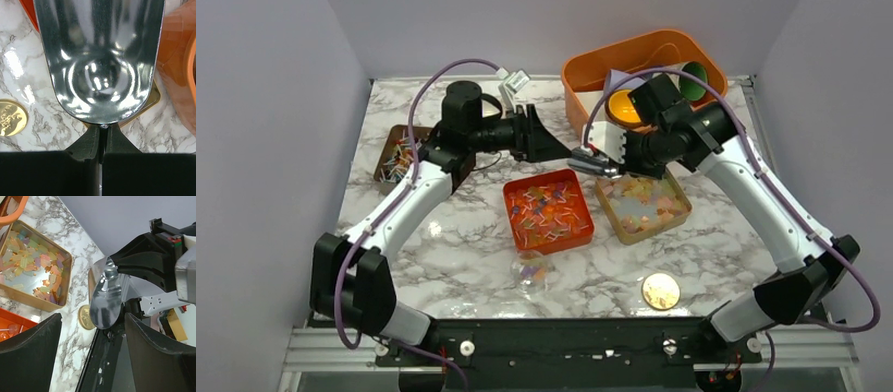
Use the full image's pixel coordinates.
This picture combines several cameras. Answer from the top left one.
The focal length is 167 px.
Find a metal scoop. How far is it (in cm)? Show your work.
Pixel: (99, 52)
Edge pixels: (46, 61), (155, 61)
Apparent span = 155 - 46 = 109 px
Actual span ~ 6.3 cm
Depth = focal length * actual span / apparent span = 167 * 6.3 / 109 = 9.7 cm
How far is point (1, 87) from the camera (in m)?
0.326
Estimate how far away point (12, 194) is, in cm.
2.9
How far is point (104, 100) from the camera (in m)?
0.107
